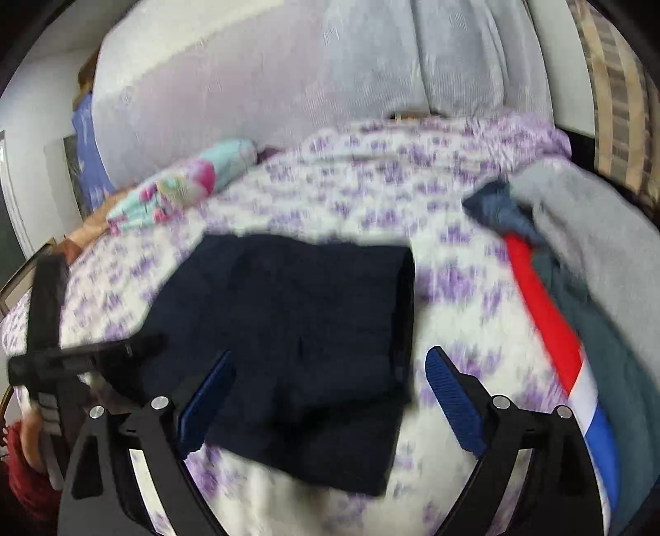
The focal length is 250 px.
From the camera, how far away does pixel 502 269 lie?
0.227 m

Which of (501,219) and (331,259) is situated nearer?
(331,259)

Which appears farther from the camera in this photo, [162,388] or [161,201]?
[161,201]

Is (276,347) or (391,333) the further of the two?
(276,347)

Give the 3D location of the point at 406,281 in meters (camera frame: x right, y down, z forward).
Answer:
(0.055, 0.001, 0.183)

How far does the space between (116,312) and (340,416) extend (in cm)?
37.6

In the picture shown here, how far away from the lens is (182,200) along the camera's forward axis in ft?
1.719

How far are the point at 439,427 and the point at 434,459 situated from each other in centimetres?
2.2

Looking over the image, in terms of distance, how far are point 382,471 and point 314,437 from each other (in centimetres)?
4.4

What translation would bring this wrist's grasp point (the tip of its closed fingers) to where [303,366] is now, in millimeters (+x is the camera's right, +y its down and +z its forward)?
(-18, 15, 16)

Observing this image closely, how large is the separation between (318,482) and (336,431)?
0.035 meters

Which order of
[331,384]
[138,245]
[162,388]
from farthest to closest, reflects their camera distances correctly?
[138,245] > [162,388] > [331,384]

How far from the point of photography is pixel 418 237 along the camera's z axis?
302 mm

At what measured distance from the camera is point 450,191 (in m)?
0.417

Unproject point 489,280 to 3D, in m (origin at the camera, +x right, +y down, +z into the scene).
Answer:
(0.157, 0.001, 0.218)

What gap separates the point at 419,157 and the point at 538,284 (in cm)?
44.5

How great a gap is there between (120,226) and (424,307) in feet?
2.849

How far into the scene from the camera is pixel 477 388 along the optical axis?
0.075 metres

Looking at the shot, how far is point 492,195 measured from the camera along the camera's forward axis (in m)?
0.286

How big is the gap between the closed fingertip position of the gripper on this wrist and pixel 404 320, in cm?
7.1

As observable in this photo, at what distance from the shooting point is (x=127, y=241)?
496 millimetres

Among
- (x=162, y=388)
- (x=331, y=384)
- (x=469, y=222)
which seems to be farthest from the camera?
(x=469, y=222)

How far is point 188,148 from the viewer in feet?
2.675

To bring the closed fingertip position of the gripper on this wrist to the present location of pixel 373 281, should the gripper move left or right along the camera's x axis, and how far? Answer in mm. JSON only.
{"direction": "right", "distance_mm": 28}

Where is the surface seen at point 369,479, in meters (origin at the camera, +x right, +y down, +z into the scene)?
(0.021, 0.108, 0.105)

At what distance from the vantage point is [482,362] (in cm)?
15.5

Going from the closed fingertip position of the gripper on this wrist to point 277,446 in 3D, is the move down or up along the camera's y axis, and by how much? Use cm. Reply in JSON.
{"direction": "down", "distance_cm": 6.0}
